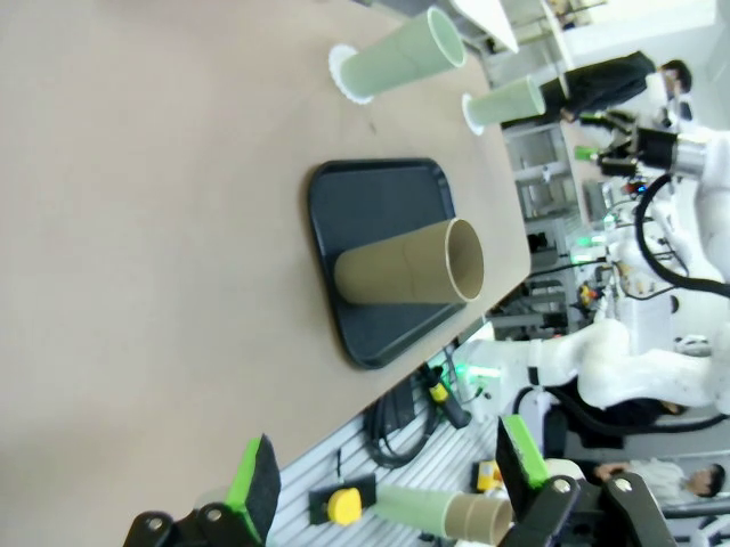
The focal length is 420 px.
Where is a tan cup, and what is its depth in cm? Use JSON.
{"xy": [405, 266], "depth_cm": 40.8}
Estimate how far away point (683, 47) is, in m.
2.310
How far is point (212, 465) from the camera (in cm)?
34.0
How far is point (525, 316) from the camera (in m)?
2.318
